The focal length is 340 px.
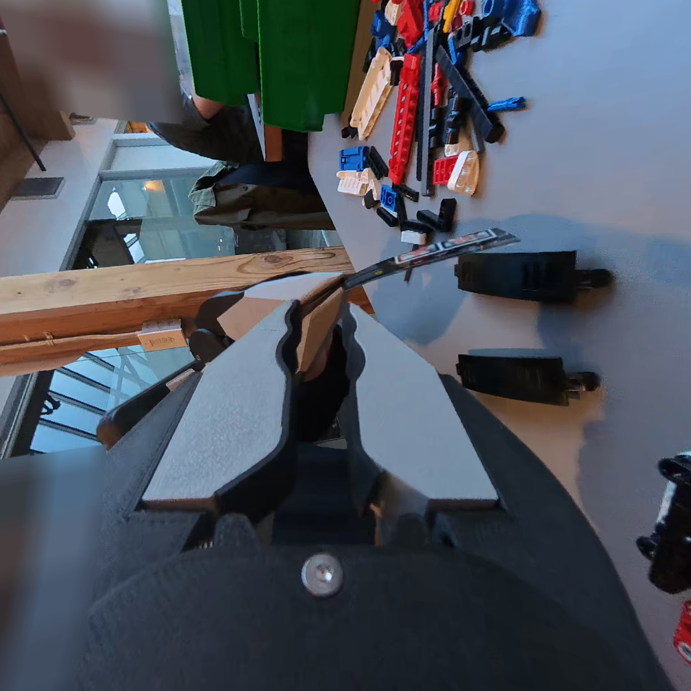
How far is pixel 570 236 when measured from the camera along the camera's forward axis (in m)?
0.167

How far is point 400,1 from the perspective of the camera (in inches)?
9.55

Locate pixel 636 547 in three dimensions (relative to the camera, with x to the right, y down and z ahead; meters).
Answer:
(0.126, 0.088, 0.162)

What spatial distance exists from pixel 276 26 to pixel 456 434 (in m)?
0.416

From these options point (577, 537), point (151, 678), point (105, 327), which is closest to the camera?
point (151, 678)

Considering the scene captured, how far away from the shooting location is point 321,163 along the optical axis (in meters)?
0.562

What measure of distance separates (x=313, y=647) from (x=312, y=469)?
393mm

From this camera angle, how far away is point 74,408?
3141 mm

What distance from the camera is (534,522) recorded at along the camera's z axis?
0.209 ft

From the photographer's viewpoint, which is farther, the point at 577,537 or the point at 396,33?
the point at 396,33

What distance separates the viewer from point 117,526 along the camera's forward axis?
0.057 metres

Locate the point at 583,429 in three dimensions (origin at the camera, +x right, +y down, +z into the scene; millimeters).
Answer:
(114, 41, 176)

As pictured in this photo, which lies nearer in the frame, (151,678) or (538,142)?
(151,678)

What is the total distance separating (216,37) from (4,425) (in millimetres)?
2867

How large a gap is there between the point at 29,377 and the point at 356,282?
3.296 metres

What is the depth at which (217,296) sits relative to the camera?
208mm

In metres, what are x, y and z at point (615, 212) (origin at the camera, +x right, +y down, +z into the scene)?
(0.108, -0.054, 0.147)

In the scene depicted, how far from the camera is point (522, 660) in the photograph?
4.5 cm

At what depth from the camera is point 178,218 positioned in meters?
3.854

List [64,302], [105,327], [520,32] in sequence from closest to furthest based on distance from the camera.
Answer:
[520,32]
[64,302]
[105,327]

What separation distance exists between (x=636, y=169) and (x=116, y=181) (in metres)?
5.145

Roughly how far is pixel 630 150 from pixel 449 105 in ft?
0.404

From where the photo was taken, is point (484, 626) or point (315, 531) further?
point (315, 531)
